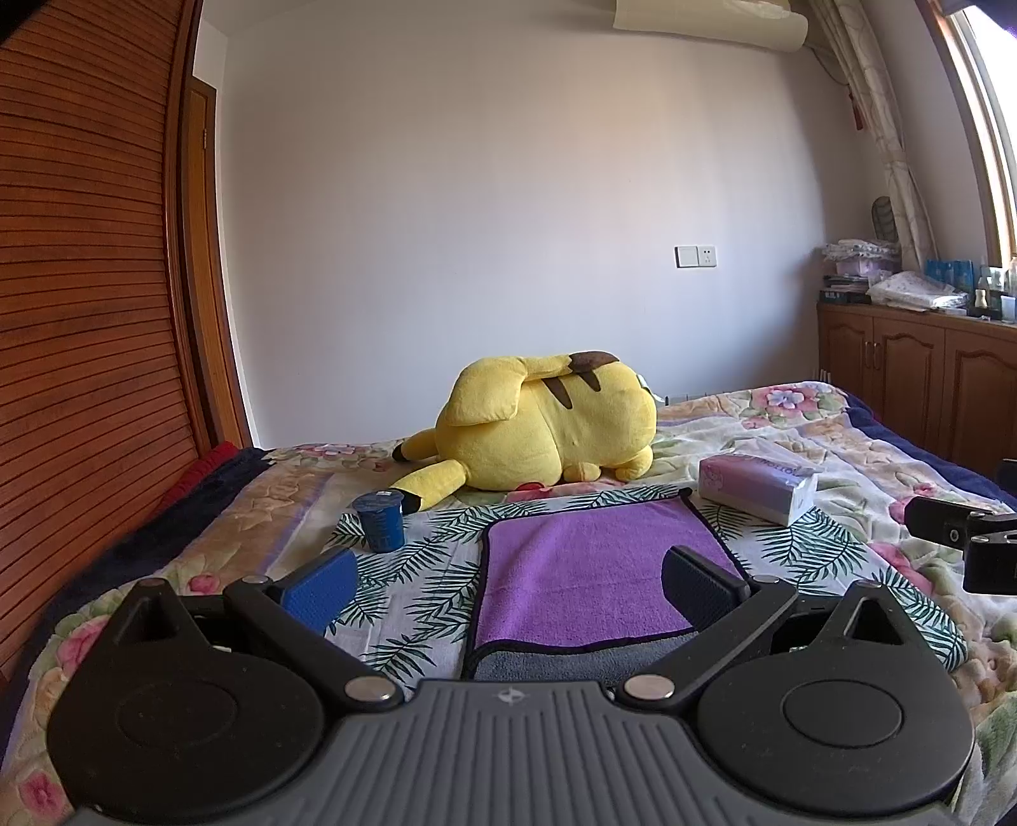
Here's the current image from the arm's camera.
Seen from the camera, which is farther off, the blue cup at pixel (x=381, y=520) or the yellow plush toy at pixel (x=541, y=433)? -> the yellow plush toy
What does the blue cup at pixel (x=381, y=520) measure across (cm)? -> approx. 5.4 centimetres
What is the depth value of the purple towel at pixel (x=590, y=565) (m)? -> approx. 0.495 metres
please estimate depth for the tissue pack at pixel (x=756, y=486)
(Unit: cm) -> approx. 54.1 centimetres
